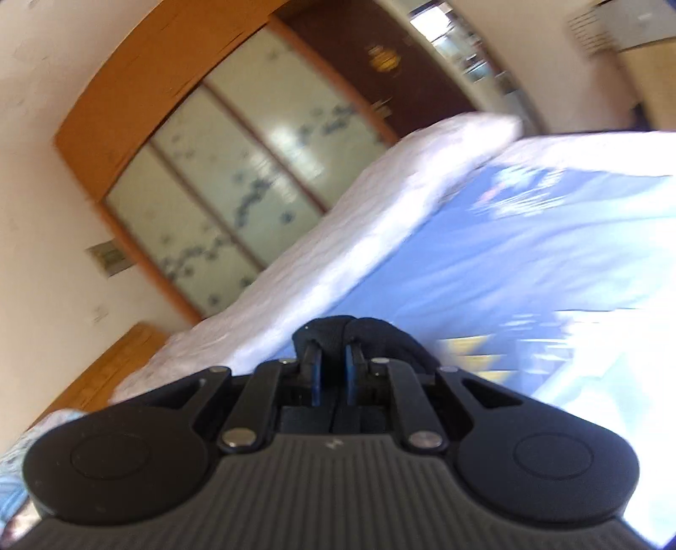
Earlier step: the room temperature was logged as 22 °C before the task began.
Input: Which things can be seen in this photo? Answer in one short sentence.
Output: A black gripper, dark fabric, a bed with a blue sheet, a wardrobe with patterned panels, a dark door and pale walls are in view.
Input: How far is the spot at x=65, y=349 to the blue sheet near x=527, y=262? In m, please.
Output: 1.93 m.
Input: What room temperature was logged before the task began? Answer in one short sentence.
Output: The room temperature was logged as 22 °C.
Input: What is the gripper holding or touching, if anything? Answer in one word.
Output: Fabric
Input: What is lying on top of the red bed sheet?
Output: The sheet is blue, not red.
